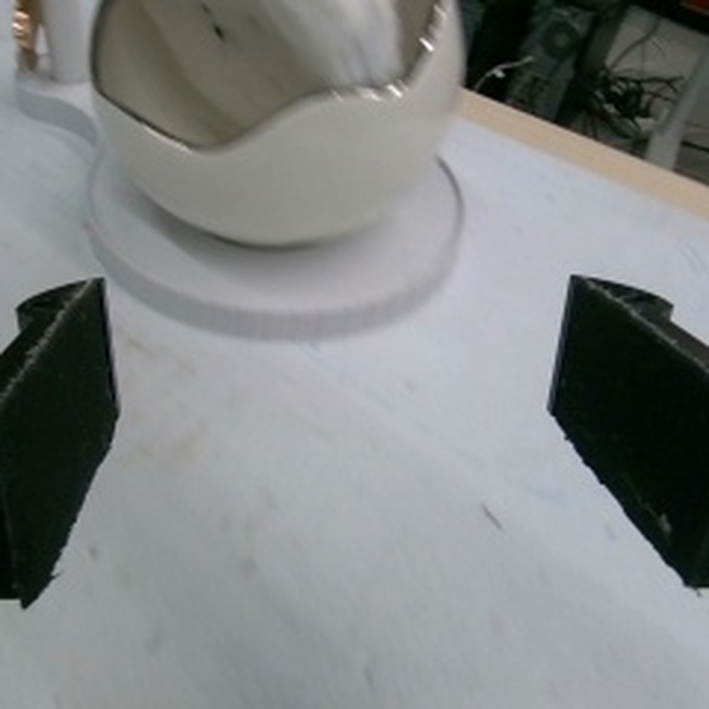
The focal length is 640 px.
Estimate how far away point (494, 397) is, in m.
0.231
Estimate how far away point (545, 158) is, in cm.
34.8
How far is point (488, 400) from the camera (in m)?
0.231
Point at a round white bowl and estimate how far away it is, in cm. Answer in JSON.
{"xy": [273, 155], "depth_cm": 19.7}
